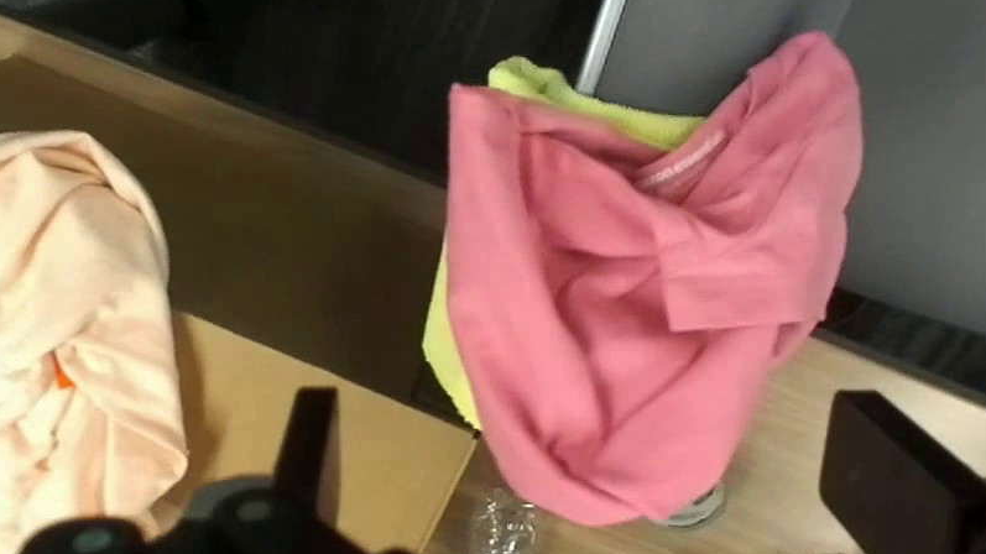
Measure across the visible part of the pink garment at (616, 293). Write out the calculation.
True size ≈ 14.9 cm
Endpoints: (450, 319), (841, 259)
Apparent size = √((841 - 450)² + (319 - 259)²) = 396 px
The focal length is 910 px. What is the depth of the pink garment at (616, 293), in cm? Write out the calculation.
Depth = focal length · true size / apparent size = 910 · 14.9 / 396 = 34.2 cm
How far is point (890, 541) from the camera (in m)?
0.139
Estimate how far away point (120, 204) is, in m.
0.545
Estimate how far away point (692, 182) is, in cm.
33.2
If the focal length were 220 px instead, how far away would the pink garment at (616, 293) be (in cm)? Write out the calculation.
Depth = focal length · true size / apparent size = 220 · 14.9 / 396 = 8.3 cm
